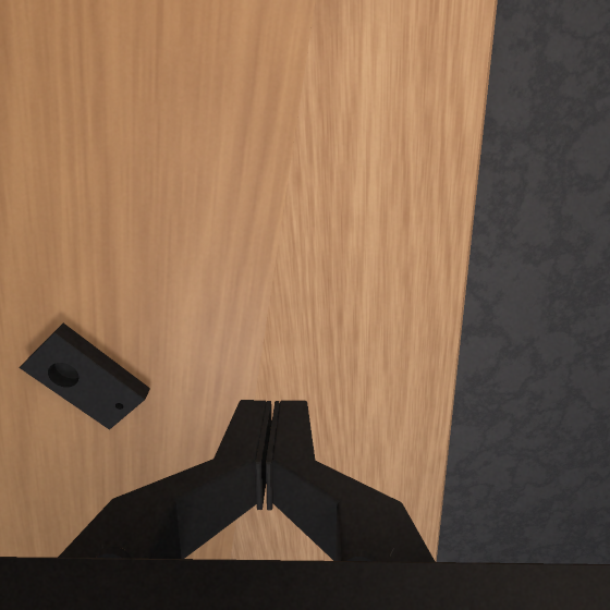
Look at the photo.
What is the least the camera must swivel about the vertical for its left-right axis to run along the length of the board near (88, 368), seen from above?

48°

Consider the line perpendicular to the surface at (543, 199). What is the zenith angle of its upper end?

0°

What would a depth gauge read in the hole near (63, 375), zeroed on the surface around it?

1 cm

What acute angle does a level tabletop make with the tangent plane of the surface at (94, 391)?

0°

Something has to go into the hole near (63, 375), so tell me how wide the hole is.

2 cm

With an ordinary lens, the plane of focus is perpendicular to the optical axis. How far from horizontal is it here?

27°

